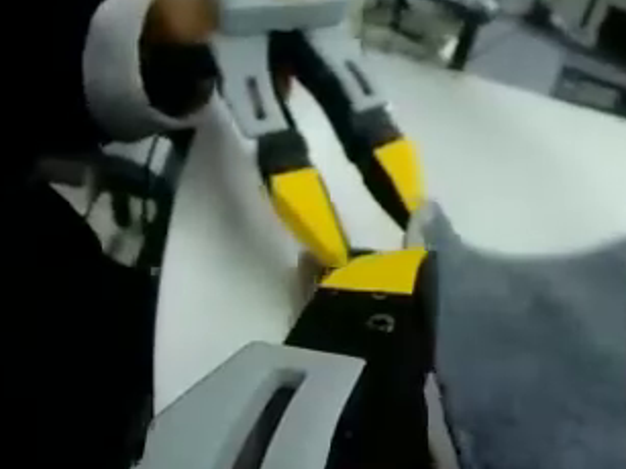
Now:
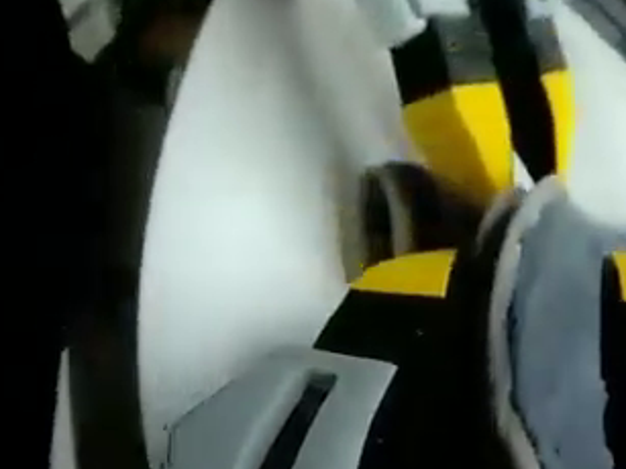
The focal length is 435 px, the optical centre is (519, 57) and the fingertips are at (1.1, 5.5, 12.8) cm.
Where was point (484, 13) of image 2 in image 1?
[337, 123]
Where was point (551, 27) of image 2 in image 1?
[382, 113]
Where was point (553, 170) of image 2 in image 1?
[410, 216]
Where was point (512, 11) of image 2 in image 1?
[349, 114]
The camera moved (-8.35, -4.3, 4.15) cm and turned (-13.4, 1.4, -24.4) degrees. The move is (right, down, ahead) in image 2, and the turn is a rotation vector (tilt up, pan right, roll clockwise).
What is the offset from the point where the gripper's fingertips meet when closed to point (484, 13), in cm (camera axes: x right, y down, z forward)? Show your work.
Same point in image 1: (337, 123)
Lens distortion: too large to triangulate
Depth ≈ 17.9 cm
Right of the camera = (x − centre x) × depth / focal length = (484 − 519) × 17.9 / 435 = -1.4 cm
Down from the camera = (y − centre y) × depth / focal length = (13 − 57) × 17.9 / 435 = -1.8 cm
Offset = (right, down, depth) − fingertips = (-1.4, -1.8, 17.9) − (1.1, 5.5, 12.8) = (-2.5, -7.3, 5.1) cm
Between the fingers? no
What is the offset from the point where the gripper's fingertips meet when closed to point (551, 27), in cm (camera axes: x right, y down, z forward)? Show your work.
Same point in image 1: (382, 113)
Lens distortion: small
With the camera's turn undone = (382, 113) rotated by (13.4, -1.4, 24.4) degrees = (379, -51)
Shift in x = 379 − 551 = -172 px
Pixels from centre = 379 − 519 = -140 px
Depth = (focal length × move right − pixels from centre × move ahead) / shift = (435 × (-8.35) − (-140) × 4.15) / (-172) = (-3632.25 − (-581)) / (-172) = -3051.25 / (-172) = 17.7 cm
Right of the camera = (x − centre x) × depth / focal length = (551 − 519) × 17.7 / 435 = 1.3 cm
Down from the camera = (y − centre y) × depth / focal length = (27 − 57) × 17.7 / 435 = -1.2 cm
Offset = (right, down, depth) − fingertips = (1.3, -1.2, 17.7) − (1.1, 5.5, 12.8) = (0.2, -6.7, 4.9) cm
Between the fingers? no
